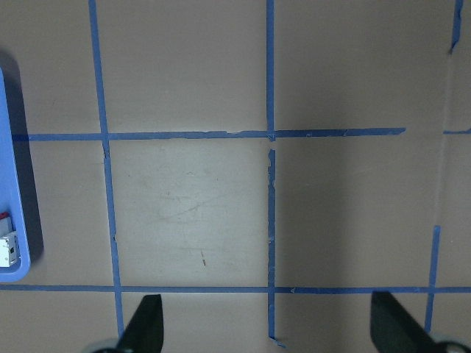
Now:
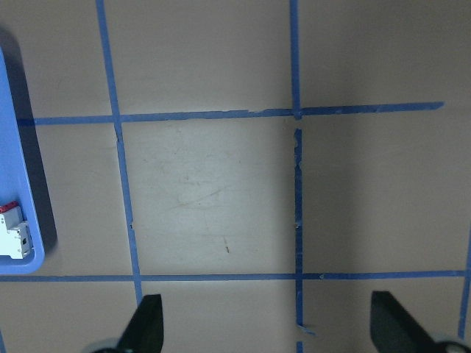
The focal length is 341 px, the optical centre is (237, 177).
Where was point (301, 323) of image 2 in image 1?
[272, 336]
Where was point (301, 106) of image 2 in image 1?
[275, 128]
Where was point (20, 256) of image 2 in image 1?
[7, 264]
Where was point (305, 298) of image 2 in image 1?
[278, 311]
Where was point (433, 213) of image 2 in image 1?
[397, 232]
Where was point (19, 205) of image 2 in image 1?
[9, 216]
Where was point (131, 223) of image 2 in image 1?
[114, 235]
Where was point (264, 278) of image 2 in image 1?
[239, 291]
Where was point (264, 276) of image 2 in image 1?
[239, 289]
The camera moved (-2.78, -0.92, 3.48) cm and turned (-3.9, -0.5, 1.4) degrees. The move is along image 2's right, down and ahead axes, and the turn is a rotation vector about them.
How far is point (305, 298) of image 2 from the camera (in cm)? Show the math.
Same point in image 1: (278, 311)
Lens distortion: small
Without the rotation = (278, 311) rotated by (3.9, 0.5, -1.4) degrees = (283, 284)
Disparity in x = 283 − 305 = -22 px
Pixels from centre = 283 − 237 = 46 px
Depth = (focal length × move right − pixels from centre × move ahead) / disparity = (341 × (-2.78) − 46 × 3.48) / (-22) = (-947.98 − 160.08) / (-22) = -1108.06 / (-22) = 50.4 cm
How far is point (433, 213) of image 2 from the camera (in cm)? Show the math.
Same point in image 1: (397, 232)
Lens distortion: small
Without the rotation = (397, 232) rotated by (3.9, 0.5, -1.4) degrees = (400, 205)
Disparity in x = 400 − 433 = -33 px
Pixels from centre = 400 − 237 = 163 px
Depth = (focal length × move right − pixels from centre × move ahead) / disparity = (341 × (-2.78) − 163 × 3.48) / (-33) = (-947.98 − 567.24) / (-33) = -1515.22 / (-33) = 45.9 cm
